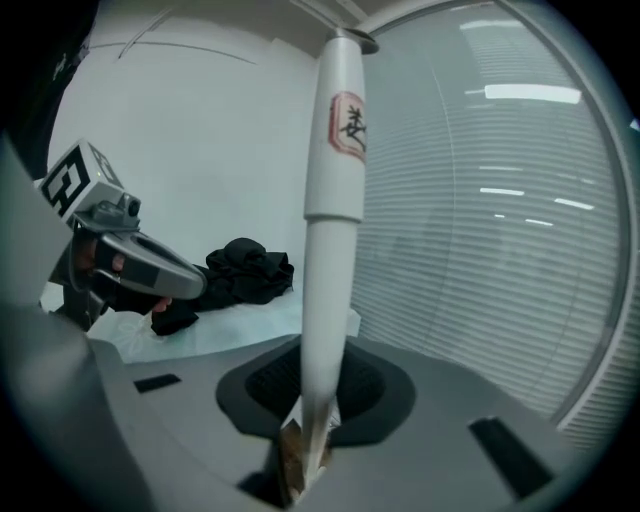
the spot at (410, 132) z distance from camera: 14 inches.
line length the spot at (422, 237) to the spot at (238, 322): 20 inches.
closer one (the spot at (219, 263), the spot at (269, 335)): The spot at (269, 335).
